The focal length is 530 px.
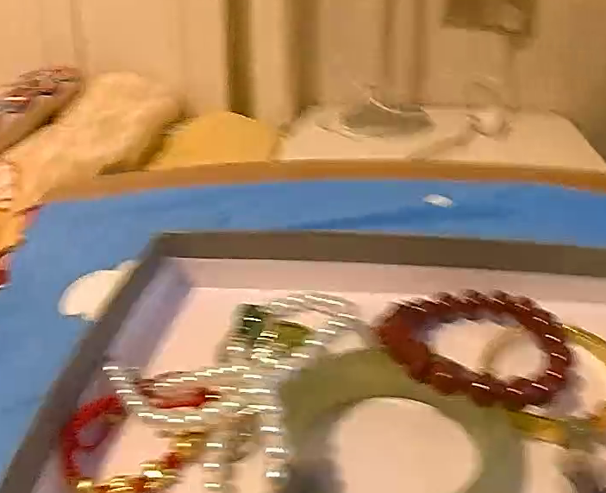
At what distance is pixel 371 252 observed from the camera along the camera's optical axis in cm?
23.6

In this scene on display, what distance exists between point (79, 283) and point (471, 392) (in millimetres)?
220

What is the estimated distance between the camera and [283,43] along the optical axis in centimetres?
91.8

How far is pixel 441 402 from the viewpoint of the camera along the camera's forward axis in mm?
175

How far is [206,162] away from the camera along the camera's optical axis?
0.835 meters

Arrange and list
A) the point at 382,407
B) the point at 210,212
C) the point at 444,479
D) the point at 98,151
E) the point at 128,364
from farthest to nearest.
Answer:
the point at 98,151 > the point at 210,212 > the point at 128,364 > the point at 382,407 > the point at 444,479

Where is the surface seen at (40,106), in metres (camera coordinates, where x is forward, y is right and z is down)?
(0.789, -0.447, -0.242)

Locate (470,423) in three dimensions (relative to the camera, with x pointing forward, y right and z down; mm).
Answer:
(162, 54, 58)

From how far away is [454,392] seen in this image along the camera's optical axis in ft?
0.508

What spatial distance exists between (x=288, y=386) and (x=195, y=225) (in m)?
0.164

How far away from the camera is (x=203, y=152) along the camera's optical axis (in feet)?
2.816

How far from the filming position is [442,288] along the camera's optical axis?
0.234 metres

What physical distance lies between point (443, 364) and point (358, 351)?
0.034 meters

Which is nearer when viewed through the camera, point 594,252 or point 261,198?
point 594,252

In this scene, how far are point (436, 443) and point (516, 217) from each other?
0.169m

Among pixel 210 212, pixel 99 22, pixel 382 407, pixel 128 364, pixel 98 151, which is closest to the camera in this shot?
pixel 382 407

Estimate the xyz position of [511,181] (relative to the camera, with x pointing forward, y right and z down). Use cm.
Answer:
(31.7, 12.9, -4.4)

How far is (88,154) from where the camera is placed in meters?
0.757

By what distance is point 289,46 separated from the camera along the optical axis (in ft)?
3.055

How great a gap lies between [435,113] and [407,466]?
862 mm

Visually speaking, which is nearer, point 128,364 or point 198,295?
point 128,364

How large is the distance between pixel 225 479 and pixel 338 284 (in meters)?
0.108
